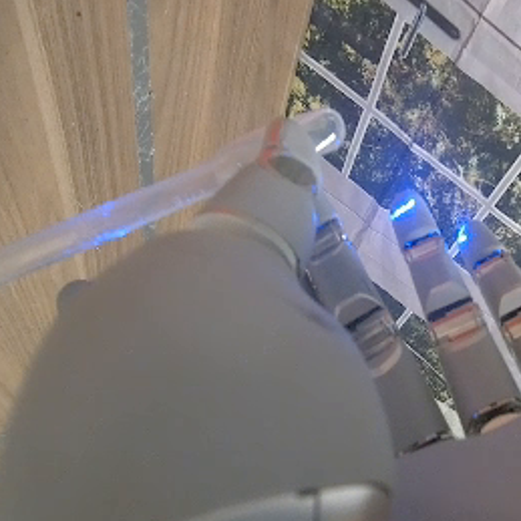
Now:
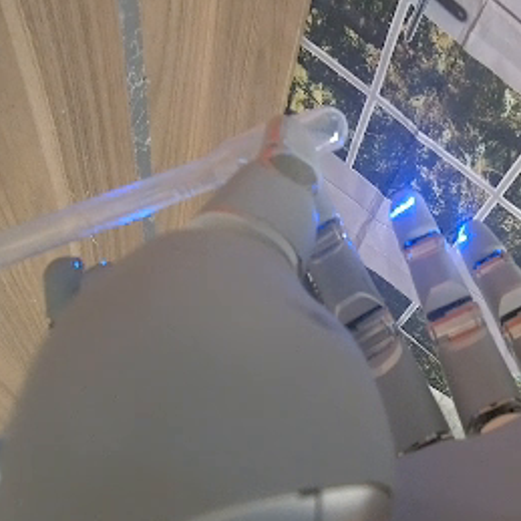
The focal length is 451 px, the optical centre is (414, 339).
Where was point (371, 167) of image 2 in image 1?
[367, 177]
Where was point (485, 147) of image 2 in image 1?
[478, 159]
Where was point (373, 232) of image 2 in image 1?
[368, 239]
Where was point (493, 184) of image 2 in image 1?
[485, 194]
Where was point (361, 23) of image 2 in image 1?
[357, 39]
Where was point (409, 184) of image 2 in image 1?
[404, 192]
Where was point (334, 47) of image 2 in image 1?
[332, 61]
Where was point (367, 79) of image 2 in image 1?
[363, 92]
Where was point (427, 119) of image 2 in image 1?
[421, 132]
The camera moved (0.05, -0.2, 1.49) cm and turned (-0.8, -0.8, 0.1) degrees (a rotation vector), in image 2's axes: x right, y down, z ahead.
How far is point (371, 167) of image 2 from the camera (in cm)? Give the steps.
In image 1: (367, 177)
Lens distortion: small, but non-square pixels can throw off triangulation
Estimated depth ~ 64.6 cm
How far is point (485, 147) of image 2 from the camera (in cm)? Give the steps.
In image 1: (478, 159)
Lens distortion: small, but non-square pixels can throw off triangulation
Estimated depth ~ 54.8 cm
